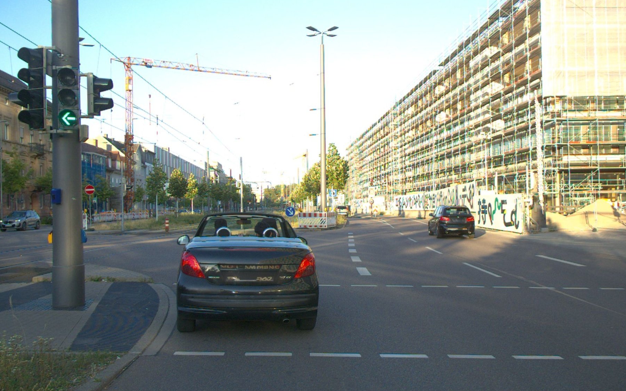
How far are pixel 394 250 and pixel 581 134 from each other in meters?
37.2

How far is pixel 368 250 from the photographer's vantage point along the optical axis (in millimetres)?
20021

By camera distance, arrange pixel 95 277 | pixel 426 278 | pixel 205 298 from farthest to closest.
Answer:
pixel 426 278 → pixel 95 277 → pixel 205 298

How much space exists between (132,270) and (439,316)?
321 inches

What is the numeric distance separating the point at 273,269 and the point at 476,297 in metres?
4.83

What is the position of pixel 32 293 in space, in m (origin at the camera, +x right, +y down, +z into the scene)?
(-4.66, 1.55, 9.36)

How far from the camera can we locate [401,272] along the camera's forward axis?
13.3 meters

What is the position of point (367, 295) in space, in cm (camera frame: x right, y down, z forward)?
(92, 163, 961)

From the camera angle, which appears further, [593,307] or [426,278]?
[426,278]

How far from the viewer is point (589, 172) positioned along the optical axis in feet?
163

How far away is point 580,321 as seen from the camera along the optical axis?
7677 mm

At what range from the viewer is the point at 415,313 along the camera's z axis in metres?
8.11

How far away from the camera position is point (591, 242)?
23677 millimetres

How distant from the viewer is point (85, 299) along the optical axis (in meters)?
8.11

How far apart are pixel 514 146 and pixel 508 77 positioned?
13.0 m

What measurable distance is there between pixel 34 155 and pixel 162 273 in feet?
216

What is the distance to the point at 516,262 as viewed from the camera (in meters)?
15.9

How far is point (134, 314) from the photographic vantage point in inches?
303

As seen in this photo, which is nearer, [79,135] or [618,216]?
[79,135]

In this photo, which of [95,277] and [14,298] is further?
[95,277]

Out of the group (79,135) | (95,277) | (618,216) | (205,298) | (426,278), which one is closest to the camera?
(205,298)

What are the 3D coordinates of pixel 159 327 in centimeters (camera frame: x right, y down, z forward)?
(-193, 158, 706)

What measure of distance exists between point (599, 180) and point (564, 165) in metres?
3.08
